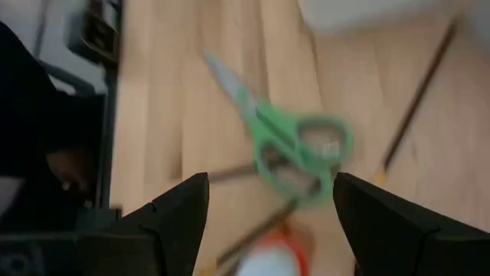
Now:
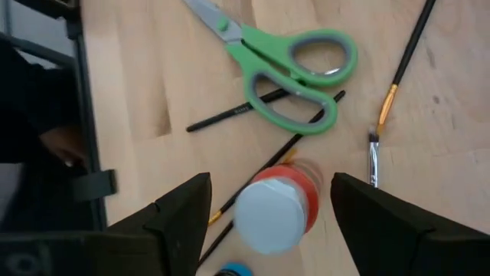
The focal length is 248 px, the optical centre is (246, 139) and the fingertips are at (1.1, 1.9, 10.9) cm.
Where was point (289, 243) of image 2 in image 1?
out of view
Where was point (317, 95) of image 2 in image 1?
[315, 169]
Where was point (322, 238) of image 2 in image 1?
out of view
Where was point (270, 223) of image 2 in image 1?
out of view
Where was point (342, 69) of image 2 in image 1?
[339, 150]
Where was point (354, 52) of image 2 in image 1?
[351, 137]
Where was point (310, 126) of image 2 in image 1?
[307, 196]
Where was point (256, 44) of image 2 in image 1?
[268, 116]
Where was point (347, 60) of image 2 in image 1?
[344, 142]
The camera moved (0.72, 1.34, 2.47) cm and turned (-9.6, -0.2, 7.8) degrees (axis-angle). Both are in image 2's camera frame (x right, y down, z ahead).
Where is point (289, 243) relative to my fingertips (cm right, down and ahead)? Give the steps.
Match in image 1: out of view, so can't triangulate
Depth by eye ~ 10.3 cm
Right of the camera = (x - centre x) * depth / focal length = (289 - 246) * 10.3 / 248 = 1.8 cm
Down from the camera = (y - centre y) * depth / focal length = (243 - 139) * 10.3 / 248 = 4.3 cm
From the fingertips = (right, down, depth) - fingertips = (1.8, 4.3, 10.3) - (1.1, 1.9, 10.9) = (0.7, 2.4, -0.6) cm
Would the fingertips close on that exact spot? no
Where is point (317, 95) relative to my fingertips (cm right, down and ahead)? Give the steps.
Match in image 1: (315, 169)
Lens distortion: small
Corrected for the turn = (315, 169) rotated by (9.6, 0.2, -7.8) degrees = (316, 118)
Shift in y = 118 - 95 = 23 px
Pixels from centre = 118 - 139 = -21 px
Depth = (focal length * move down - pixels from centre * move ahead) / shift = (248 * 1.34 - (-21) * 2.47) / 23 = (332.32 - (-51.87)) / 23 = 384.19 / 23 = 16.7 cm
Right of the camera = (x - centre x) * depth / focal length = (317 - 246) * 16.7 / 248 = 4.8 cm
Down from the camera = (y - centre y) * depth / focal length = (95 - 139) * 16.7 / 248 = -3.0 cm
From the fingertips = (right, down, depth) - fingertips = (4.8, -3.0, 16.7) - (1.1, 1.9, 10.9) = (3.7, -4.9, 5.8) cm
Would the fingertips close on that exact spot? no
